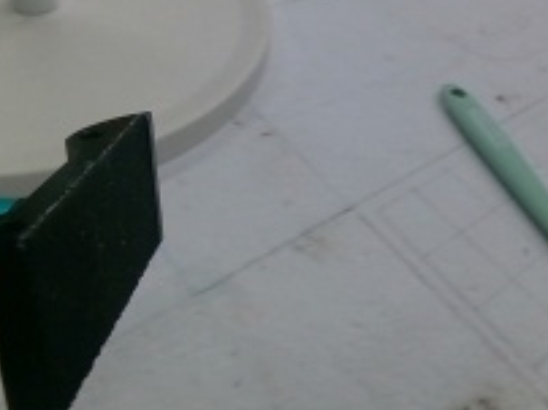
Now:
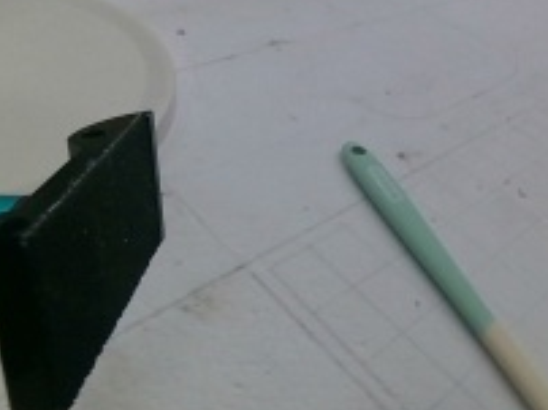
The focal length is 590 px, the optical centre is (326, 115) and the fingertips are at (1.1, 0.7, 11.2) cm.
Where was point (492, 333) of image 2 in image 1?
out of view
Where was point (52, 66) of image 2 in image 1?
[150, 3]
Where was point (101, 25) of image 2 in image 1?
out of view
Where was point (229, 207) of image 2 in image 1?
[332, 148]
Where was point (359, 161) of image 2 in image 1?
[459, 104]
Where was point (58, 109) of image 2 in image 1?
[160, 48]
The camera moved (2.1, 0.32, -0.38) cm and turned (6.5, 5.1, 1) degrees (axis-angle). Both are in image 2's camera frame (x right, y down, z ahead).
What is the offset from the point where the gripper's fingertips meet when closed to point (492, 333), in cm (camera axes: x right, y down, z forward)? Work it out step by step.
Match in image 1: out of view, so can't triangulate
Depth by eye ≈ 20.0 cm
Right of the camera = (x - centre x) · depth / focal length = (492 - 326) · 20.0 / 590 = 5.6 cm
Down from the camera = (y - centre y) · depth / focal length = (333 - 115) · 20.0 / 590 = 7.4 cm
From the fingertips = (right, down, depth) - fingertips = (5.6, 7.4, 20.0) - (1.1, 0.7, 11.2) = (4.5, 6.7, 8.8) cm
Between the fingers? no
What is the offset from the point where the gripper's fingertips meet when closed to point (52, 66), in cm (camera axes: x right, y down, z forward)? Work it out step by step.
Match in image 1: (150, 3)
Lens distortion: small
With the camera's turn undone = (150, 3) rotated by (-6.5, -5.1, -1) degrees = (93, 72)
Disparity in x = 93 - 52 = 41 px
Pixels from centre = 93 - 326 = -233 px
Depth = (focal length · move right - pixels from centre · move ahead) / disparity = (590 · 2.1 - (-233) · (-0.38)) / 41 = (1239 - 88.54) / 41 = 1150.46 / 41 = 28.1 cm
Right of the camera = (x - centre x) · depth / focal length = (52 - 326) · 28.1 / 590 = -13.0 cm
Down from the camera = (y - centre y) · depth / focal length = (66 - 115) · 28.1 / 590 = -2.3 cm
From the fingertips = (right, down, depth) - fingertips = (-13.0, -2.3, 28.1) - (1.1, 0.7, 11.2) = (-14.1, -3.0, 16.9) cm
Between the fingers? no
